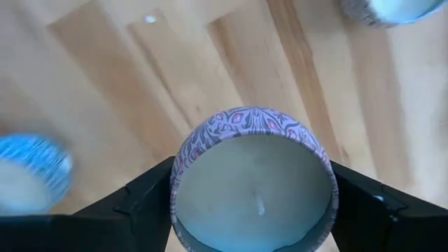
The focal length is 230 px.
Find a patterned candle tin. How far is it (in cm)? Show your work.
Position in the image: (253, 189)
Opposite edges: (170, 179), (336, 179)
Span in pixels = 336 - 170 = 166 px
Real span ≈ 5.8 cm
Distance = focal length × real span / span in pixels = 230 × 5.8 / 166 = 8.0 cm
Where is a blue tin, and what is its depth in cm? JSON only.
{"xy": [31, 171], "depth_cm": 15.3}
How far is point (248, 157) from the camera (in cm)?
8.2
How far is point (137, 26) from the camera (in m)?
0.149
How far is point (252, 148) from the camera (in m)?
0.081
